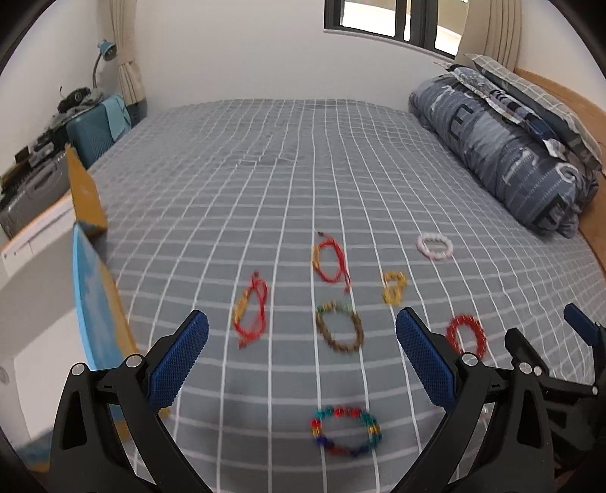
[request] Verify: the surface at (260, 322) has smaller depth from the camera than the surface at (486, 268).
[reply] yes
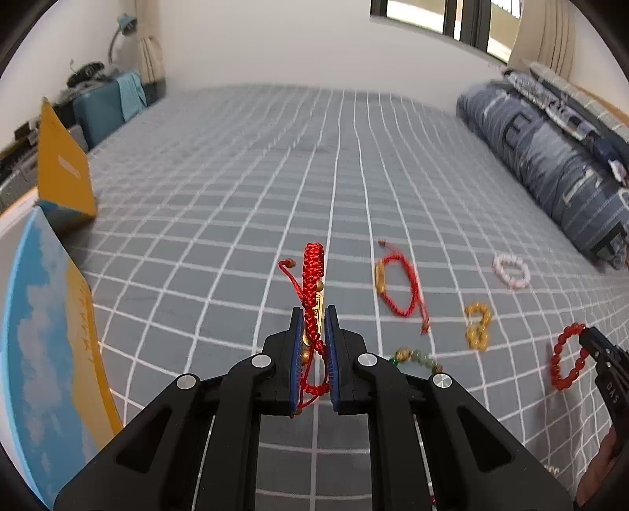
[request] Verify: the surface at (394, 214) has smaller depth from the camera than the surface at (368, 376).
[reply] no
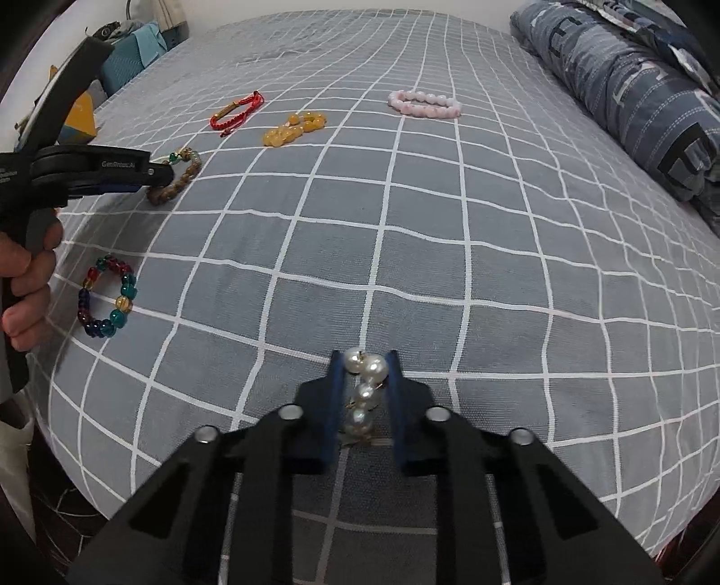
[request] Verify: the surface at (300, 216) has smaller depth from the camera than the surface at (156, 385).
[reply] no
